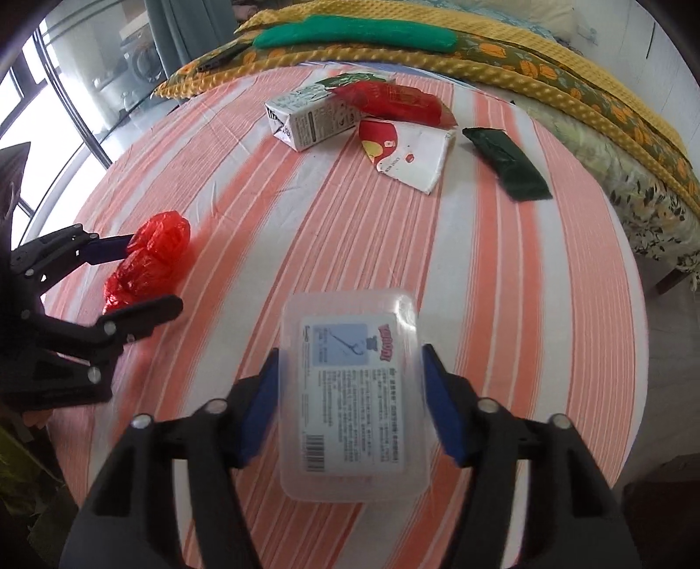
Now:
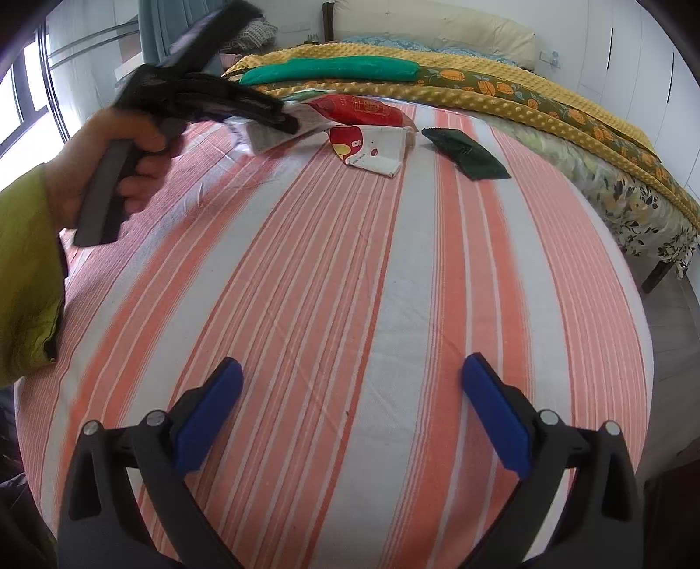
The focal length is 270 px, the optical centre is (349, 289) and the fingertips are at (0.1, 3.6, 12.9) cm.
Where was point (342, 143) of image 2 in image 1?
[373, 141]
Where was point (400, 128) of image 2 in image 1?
[440, 129]
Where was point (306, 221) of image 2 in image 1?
[336, 249]
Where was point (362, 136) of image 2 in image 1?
[397, 135]
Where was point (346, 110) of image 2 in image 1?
[380, 102]
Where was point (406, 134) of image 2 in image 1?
[447, 139]
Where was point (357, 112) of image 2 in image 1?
[392, 103]
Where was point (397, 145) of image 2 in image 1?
[436, 153]
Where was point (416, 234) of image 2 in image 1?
[451, 276]
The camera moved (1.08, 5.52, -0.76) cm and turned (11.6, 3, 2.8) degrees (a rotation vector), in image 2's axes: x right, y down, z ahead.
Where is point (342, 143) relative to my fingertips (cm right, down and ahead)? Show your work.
Match in image 1: (373, 141)
Lens distortion: large, but it has little effect on this depth
Corrected for the turn = (373, 141) rotated by (-11.6, -3, -2.8) degrees = (352, 205)
Disparity in y = 205 - 143 = 62 px
Pixels from centre = 205 - 289 = -84 px
Depth = (focal length · move down - pixels from centre · move ahead) / disparity = (270 · 5.52 - (-84) · (-0.76)) / 62 = (1490.4 - 63.84) / 62 = 1426.56 / 62 = 23.0 cm
Right of the camera ≈ -0.6 cm
Down from the camera ≈ -13.9 cm
From the fingertips = (right, down, depth) - fingertips = (-0.6, -13.9, 23.0) - (0.1, 3.6, 12.9) = (-0.7, -17.5, 10.1) cm
Between the fingers? no
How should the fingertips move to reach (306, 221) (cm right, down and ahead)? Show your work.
Match in image 1: (336, 249)
Lens distortion: small
Corrected for the turn = (336, 249) rotated by (-11.6, -3, -2.8) degrees = (321, 305)
Disparity in y = 305 - 221 = 84 px
Pixels from centre = 305 - 289 = 16 px
Depth = (focal length · move down - pixels from centre · move ahead) / disparity = (270 · 5.52 - 16 · (-0.76)) / 84 = (1490.4 - (-12.16)) / 84 = 1502.56 / 84 = 17.9 cm
Right of the camera ≈ -2.9 cm
Down from the camera ≈ -4.7 cm
From the fingertips = (right, down, depth) - fingertips = (-2.9, -4.7, 17.9) - (0.1, 3.6, 12.9) = (-3.0, -8.3, 5.0) cm
Between the fingers? no
